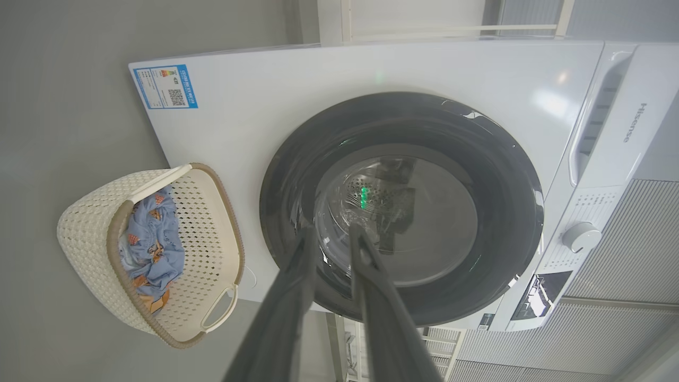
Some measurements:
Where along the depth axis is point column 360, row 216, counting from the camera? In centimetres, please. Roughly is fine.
~53 centimetres
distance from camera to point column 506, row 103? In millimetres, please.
~332 millimetres
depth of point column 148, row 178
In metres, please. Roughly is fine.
~0.37 metres
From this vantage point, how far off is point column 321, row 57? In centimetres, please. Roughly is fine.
~35 centimetres
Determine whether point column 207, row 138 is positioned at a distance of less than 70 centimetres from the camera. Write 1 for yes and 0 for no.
1
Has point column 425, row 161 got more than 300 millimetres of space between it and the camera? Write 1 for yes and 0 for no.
1
